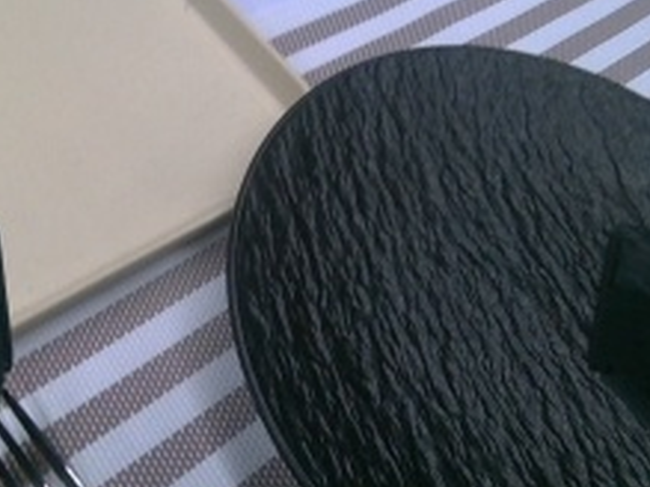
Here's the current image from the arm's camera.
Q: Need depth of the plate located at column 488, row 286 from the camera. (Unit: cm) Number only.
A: 23.0
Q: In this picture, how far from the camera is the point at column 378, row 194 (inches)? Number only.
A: 9.2
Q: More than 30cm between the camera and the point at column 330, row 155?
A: No
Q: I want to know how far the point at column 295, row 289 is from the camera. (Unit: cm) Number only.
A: 20.2
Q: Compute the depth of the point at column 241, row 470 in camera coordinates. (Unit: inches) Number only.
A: 7.4
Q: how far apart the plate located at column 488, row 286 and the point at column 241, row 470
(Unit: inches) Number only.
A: 4.0
